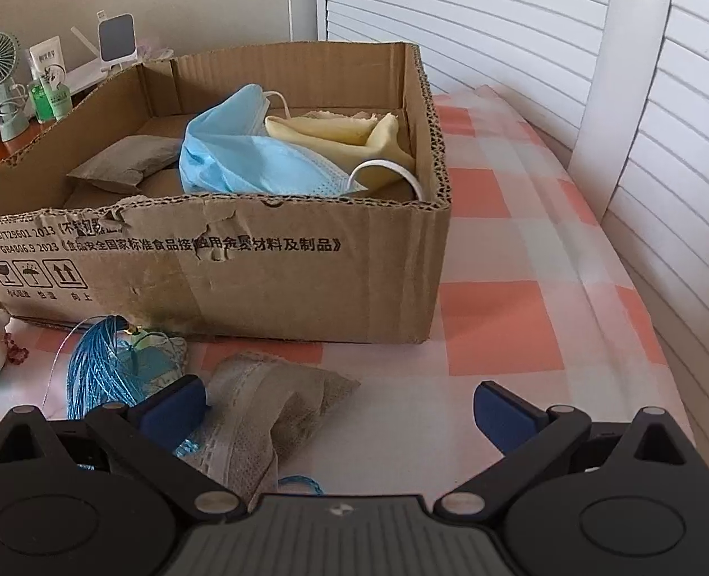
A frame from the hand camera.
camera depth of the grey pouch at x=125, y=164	0.239 m
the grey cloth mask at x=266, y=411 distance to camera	0.135 m
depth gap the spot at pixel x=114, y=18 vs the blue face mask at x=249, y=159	0.313 m
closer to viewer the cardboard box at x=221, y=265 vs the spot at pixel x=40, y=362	The cardboard box at x=221, y=265
